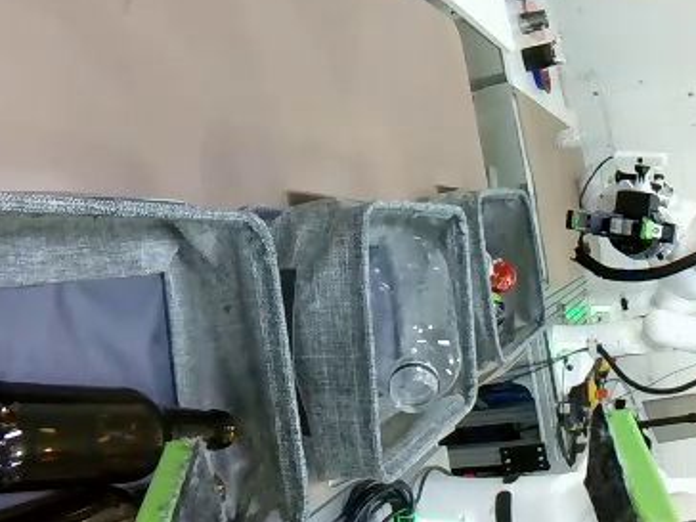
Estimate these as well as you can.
Euclidean distance the Bottle basket at <232, 308> to the surface at <616, 142> (centimetres) = 313.8
sensor-to-Bottle basket at <232, 308> distance (centimetres) = 47.7
the surface at <580, 16> z distance from camera (centimetres) = 324.0
the surface at <398, 394> / the surface at <486, 201> distance (centimetres) = 42.0
depth to the surface at <486, 201> (centimetres) = 103.0
